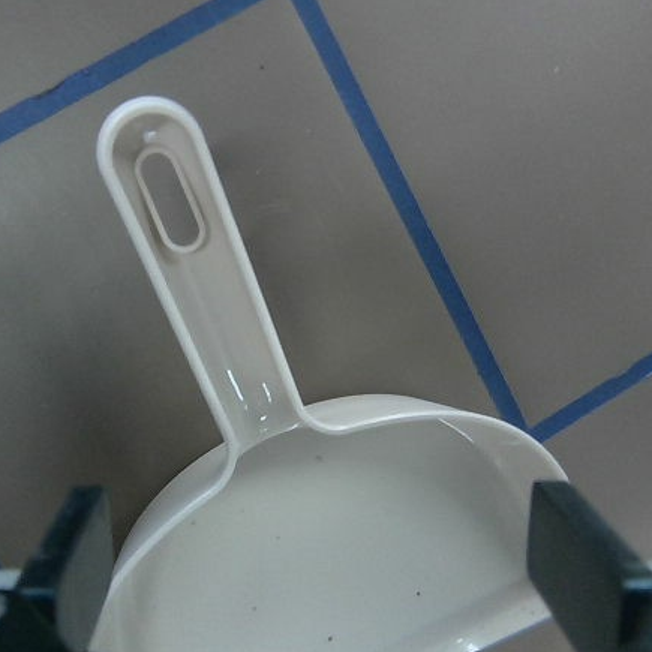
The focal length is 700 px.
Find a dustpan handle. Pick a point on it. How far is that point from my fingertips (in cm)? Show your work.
Where the fingertips would meet: pixel (318, 489), depth ≈ 15.9 cm
Dustpan handle: pixel (188, 242), depth ≈ 29.8 cm
Forward = object depth − fingertip depth = 29.8 − 15.9 = 13.9 cm
Right of the fingertips ≈ -4.6 cm
Down from the fingertips ≈ -7.1 cm
Straight-line distance = √(forward² + right² + down²) = √(13.9² + (-4.6)² + (-7.1)²) = 16.3 cm
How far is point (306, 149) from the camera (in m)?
0.30
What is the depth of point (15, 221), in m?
0.29
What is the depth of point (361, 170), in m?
0.31
